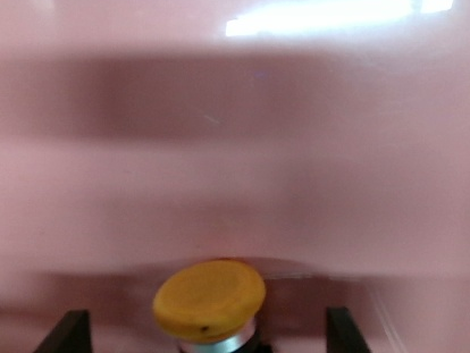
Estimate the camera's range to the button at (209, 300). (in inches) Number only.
5.9
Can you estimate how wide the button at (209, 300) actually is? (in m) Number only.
0.040
